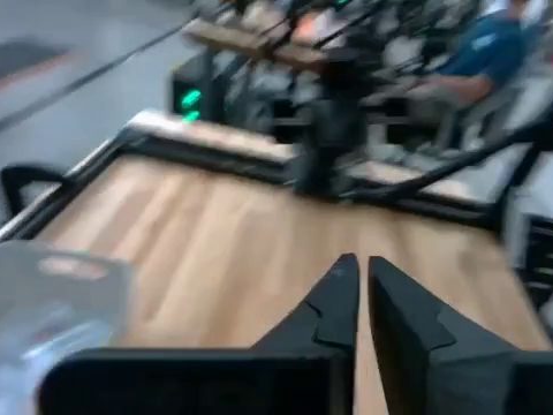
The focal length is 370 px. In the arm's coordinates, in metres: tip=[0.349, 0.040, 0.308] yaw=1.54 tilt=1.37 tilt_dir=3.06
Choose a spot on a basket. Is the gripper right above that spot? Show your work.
Basket: pixel (30, 306)
Spot straight below the gripper: below the picture
Error right in the picture ≈ -0.279 m
Error up in the picture ≈ 0.199 m
Picture right, in the arm's axes = (cos(yaw), sin(yaw)) = (cos(1.54), sin(1.54)) = (0.031, 1.000)
Picture up, in the arm's axes = (-sin(yaw), cos(yaw)) = (-1.000, 0.031)
Move = error right · picture right + error up · picture up = -0.279 · (0.031, 1.000) + 0.199 · (-1.000, 0.031) = (-0.208, -0.273) m
Target = tip + move = (0.349, 0.040) + (-0.208, -0.273) = (0.141, -0.233) m
Distance to move = √((-0.208)² + (-0.273)²) = 0.343 m
Lined up (within 0.02 m)? 0.343 ≥ 0.02, so no
